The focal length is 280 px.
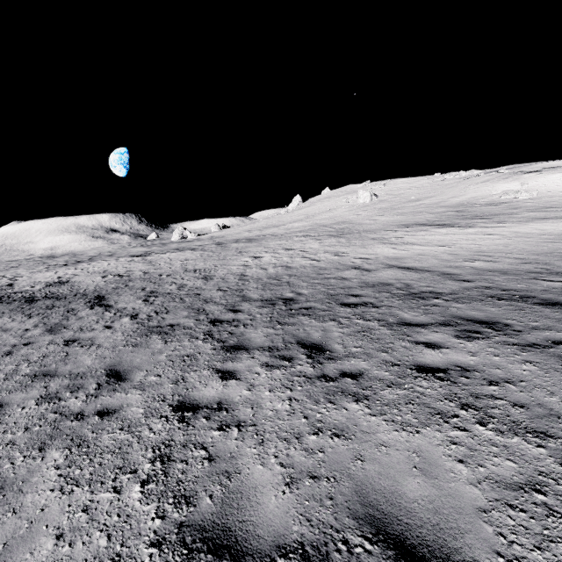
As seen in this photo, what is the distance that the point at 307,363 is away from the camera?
550 centimetres

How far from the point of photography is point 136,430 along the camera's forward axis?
4059 mm

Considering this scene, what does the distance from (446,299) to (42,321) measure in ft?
45.9

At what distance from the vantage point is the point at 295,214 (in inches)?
2283

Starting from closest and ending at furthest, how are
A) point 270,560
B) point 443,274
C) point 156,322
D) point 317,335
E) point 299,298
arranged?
point 270,560
point 317,335
point 156,322
point 299,298
point 443,274

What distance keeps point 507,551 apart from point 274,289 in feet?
32.8

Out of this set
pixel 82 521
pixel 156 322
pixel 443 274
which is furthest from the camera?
pixel 443 274

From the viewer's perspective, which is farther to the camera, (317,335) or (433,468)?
(317,335)

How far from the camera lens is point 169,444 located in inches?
147

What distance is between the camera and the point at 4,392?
551 centimetres

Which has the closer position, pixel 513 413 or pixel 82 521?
pixel 82 521

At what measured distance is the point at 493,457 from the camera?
121 inches

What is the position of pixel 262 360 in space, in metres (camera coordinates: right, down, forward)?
(-0.39, 1.64, 5.79)

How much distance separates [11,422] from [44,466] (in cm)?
166

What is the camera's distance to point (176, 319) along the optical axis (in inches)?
360

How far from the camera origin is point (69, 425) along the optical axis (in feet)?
14.2

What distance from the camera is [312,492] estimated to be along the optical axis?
113 inches

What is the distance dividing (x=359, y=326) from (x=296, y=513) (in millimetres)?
4879

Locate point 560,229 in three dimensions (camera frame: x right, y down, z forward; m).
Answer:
(16.89, -3.10, 16.97)

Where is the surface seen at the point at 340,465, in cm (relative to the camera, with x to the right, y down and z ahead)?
(66, 207, 315)

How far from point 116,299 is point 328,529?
44.1 ft

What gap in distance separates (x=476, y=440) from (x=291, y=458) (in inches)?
86.0

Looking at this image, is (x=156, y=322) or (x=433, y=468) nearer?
(x=433, y=468)
